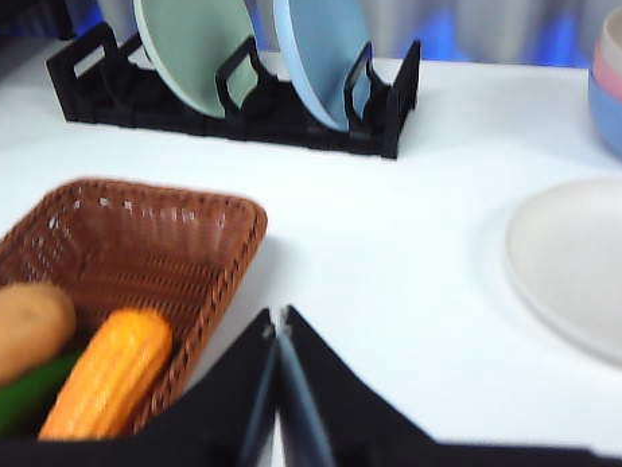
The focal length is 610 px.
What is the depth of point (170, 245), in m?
0.514
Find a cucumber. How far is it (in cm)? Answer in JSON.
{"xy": [3, 412], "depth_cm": 36.1}
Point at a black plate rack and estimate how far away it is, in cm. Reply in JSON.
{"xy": [252, 121], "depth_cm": 67.3}
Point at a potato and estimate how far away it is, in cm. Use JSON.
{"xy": [6, 334], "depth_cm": 38.7}
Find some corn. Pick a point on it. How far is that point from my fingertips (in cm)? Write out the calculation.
Where the fingertips would meet: pixel (283, 352), depth ≈ 12.3 cm
Corn: pixel (108, 373), depth ≈ 35.7 cm
Ahead = object depth - fingertip depth = 35.7 - 12.3 = 23.4 cm
Right of the fingertips ≈ -10.1 cm
Down from the fingertips ≈ 6.8 cm
Distance = sqrt(ahead^2 + right^2 + down^2) = sqrt(23.4^2 + (-10.1)^2 + 6.8^2) = 26.4 cm
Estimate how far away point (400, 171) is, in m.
0.612
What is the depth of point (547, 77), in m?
0.741
